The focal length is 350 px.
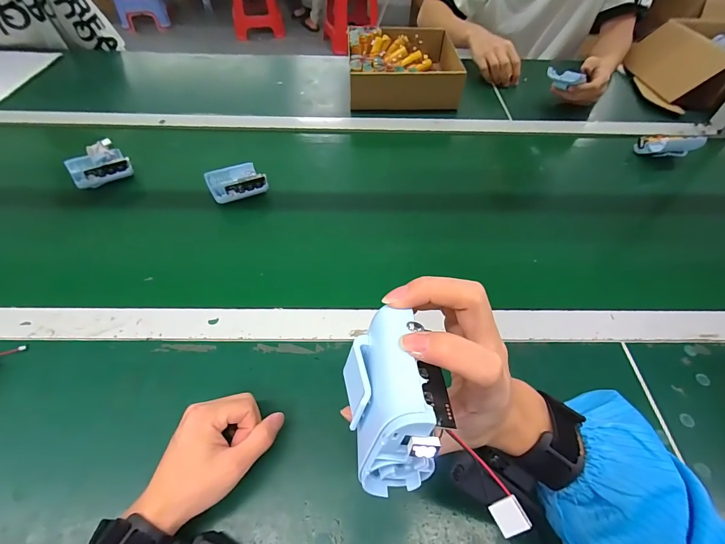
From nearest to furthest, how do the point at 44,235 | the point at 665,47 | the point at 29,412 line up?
the point at 29,412
the point at 665,47
the point at 44,235

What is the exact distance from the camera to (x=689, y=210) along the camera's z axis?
4.093 feet

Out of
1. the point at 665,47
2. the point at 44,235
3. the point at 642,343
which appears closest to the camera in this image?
the point at 642,343

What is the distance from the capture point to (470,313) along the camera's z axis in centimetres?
19.3

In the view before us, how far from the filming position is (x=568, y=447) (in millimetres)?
236

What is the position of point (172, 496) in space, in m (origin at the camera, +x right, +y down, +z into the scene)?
(-0.142, 0.168, 0.262)

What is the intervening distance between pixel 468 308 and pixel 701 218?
5.023 feet

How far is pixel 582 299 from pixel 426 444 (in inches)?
40.65

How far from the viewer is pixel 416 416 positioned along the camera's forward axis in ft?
0.481

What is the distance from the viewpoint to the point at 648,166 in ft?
2.147

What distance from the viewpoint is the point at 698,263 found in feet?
3.968

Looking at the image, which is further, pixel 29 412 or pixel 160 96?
pixel 160 96

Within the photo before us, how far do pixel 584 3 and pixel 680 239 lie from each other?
2.968 feet

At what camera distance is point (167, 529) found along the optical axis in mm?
258

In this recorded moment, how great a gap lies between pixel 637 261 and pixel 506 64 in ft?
1.899

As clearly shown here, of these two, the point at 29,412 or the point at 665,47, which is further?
the point at 665,47

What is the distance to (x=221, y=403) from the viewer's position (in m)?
0.296

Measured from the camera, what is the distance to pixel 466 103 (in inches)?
29.76

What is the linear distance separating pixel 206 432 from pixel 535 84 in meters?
1.166

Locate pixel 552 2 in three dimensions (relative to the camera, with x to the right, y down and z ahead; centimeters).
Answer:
(48.2, -68.5, 89.1)

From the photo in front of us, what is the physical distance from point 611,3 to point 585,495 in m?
1.083

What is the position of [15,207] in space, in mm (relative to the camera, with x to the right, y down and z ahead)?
(-924, -173, 936)
